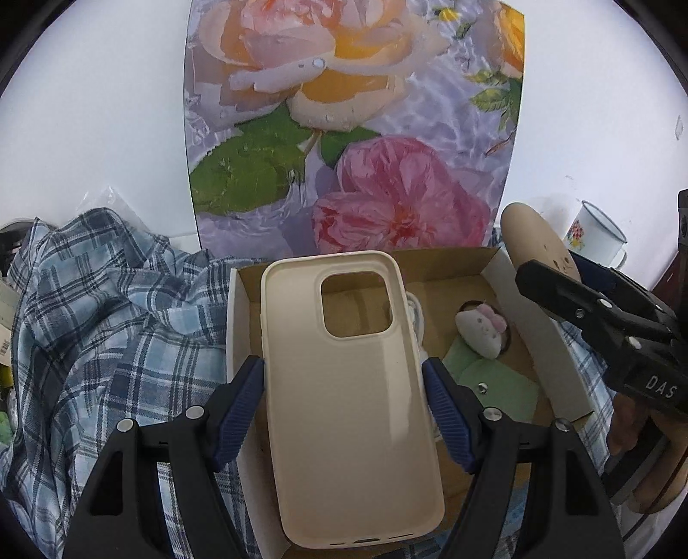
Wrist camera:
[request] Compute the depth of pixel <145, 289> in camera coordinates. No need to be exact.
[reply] 17 centimeters or so.
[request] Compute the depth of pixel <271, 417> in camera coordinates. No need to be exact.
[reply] 10 centimeters or so.
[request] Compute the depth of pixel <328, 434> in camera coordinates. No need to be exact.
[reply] 10 centimeters or so.
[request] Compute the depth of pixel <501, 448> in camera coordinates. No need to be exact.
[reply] 6 centimeters or so.
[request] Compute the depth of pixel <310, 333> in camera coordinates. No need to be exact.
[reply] 13 centimeters or so.
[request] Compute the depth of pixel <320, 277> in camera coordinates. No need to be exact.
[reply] 14 centimeters or so.
